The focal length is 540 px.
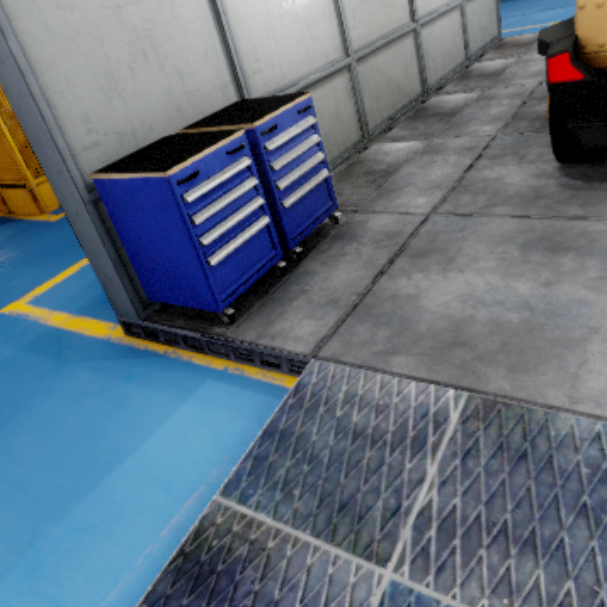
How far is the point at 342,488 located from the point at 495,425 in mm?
800

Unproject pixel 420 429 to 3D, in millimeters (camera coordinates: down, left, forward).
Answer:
(622, -601, 2794)

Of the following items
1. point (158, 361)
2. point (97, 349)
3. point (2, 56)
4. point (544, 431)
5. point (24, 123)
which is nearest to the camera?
point (544, 431)

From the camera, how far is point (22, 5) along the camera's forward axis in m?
3.41

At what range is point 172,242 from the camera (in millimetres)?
3749

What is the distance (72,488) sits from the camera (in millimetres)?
3368

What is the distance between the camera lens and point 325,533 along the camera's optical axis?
2.54 meters

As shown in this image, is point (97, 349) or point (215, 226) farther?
point (97, 349)

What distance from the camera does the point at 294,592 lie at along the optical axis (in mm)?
2377

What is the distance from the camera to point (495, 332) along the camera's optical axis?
10.5 feet

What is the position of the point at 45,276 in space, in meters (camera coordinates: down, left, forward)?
(-0.35, 2.95, 6.37)

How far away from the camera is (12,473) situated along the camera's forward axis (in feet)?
11.9

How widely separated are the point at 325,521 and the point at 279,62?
4.50 metres

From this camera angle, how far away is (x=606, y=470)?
2330mm

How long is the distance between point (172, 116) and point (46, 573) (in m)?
3.30

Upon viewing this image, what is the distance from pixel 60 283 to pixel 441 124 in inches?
194

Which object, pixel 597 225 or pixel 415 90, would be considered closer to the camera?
pixel 597 225

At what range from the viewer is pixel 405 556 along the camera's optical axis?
2.34 meters

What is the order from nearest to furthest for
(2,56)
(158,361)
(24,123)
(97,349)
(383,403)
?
1. (383,403)
2. (2,56)
3. (24,123)
4. (158,361)
5. (97,349)

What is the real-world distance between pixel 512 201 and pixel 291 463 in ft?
9.79

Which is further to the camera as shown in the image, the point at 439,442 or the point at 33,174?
the point at 33,174

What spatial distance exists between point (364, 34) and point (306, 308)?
4.43m

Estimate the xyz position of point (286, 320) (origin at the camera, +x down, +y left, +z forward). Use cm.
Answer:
(10, 11, 389)
